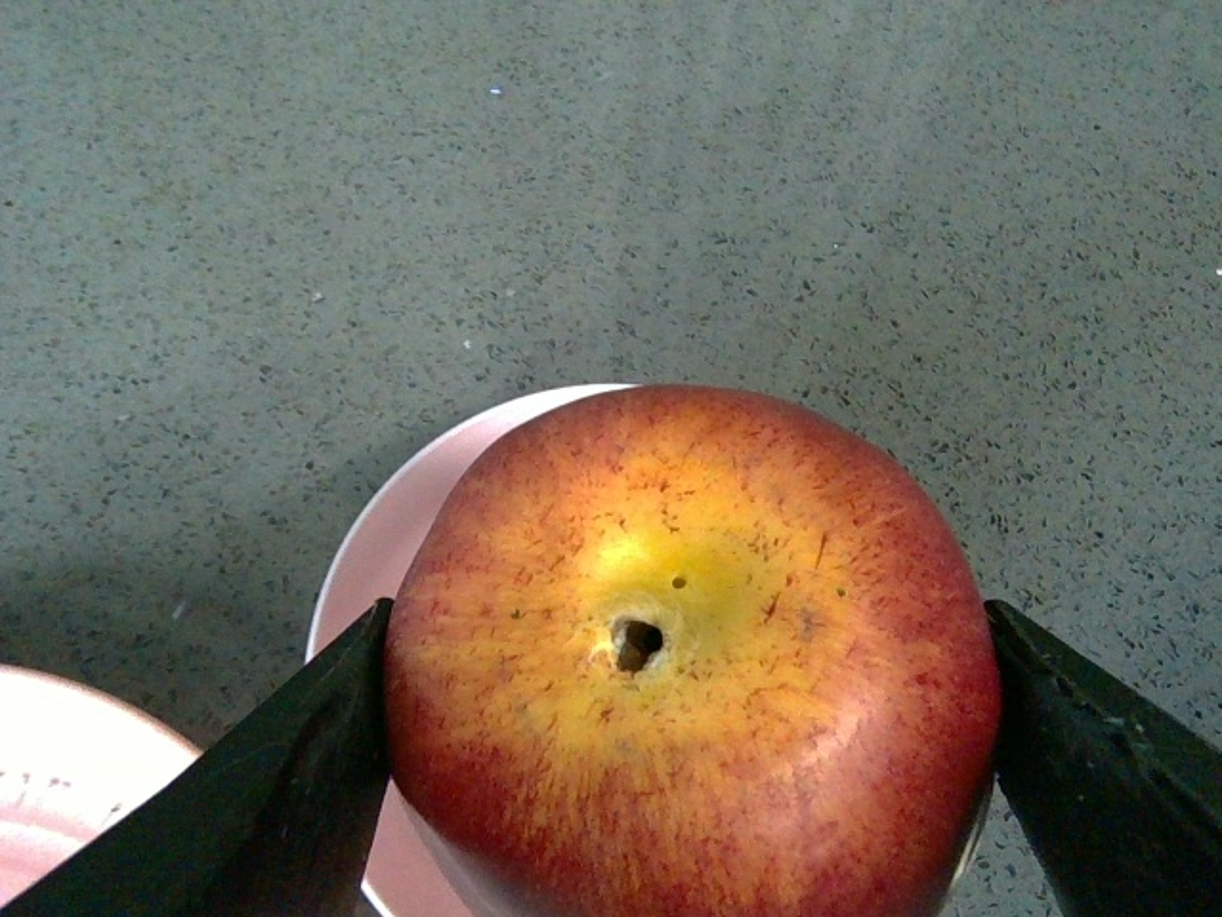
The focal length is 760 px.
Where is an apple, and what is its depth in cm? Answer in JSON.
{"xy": [694, 682], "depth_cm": 7.1}
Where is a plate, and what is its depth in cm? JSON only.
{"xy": [86, 755], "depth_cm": 14.9}
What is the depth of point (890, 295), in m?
0.238
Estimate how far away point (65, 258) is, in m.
0.231
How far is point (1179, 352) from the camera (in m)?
0.234
